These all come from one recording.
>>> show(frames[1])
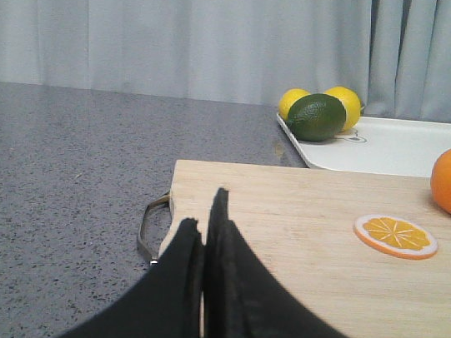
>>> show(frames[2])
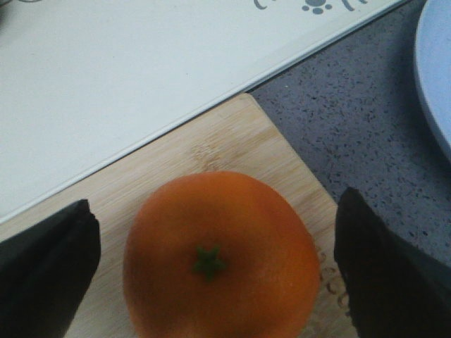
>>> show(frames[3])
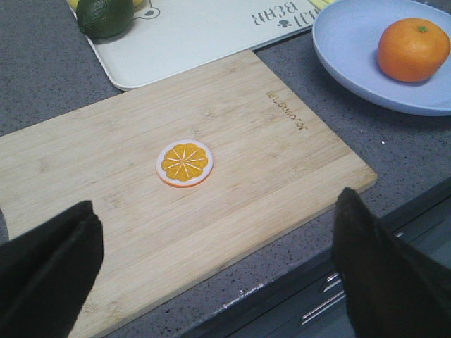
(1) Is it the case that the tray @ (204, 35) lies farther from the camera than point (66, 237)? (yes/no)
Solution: Yes
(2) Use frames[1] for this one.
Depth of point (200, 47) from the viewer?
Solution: Approx. 73.6 cm
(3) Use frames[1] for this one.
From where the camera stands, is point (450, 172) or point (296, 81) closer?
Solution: Point (450, 172)
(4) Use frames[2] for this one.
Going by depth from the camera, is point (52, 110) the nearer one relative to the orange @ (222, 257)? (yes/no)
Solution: No
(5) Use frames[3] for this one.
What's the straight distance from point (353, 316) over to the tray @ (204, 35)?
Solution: Approx. 47.3 cm
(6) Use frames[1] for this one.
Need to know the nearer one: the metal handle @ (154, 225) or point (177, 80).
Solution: The metal handle @ (154, 225)
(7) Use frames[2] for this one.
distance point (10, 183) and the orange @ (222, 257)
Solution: Approx. 15.0 cm
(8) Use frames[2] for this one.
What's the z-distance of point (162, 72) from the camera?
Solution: Approx. 23.2 cm
